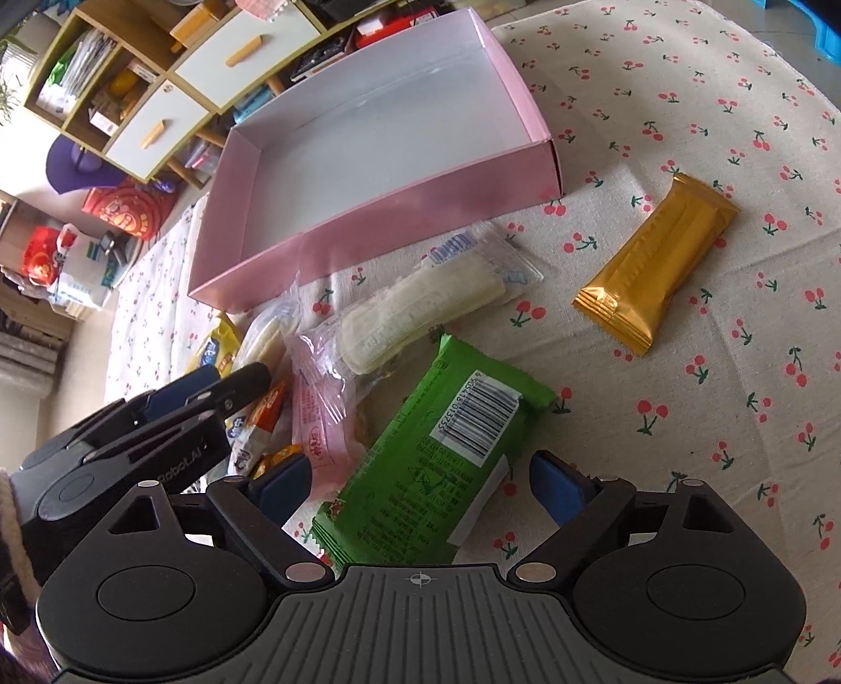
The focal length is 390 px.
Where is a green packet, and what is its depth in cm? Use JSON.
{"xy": [413, 502], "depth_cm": 12.6}
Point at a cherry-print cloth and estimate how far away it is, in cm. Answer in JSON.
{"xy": [646, 91], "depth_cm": 17.9}
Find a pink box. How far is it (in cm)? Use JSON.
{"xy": [421, 136], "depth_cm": 24.6}
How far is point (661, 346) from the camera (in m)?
0.150
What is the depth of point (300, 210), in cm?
27.7
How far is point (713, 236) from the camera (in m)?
0.142
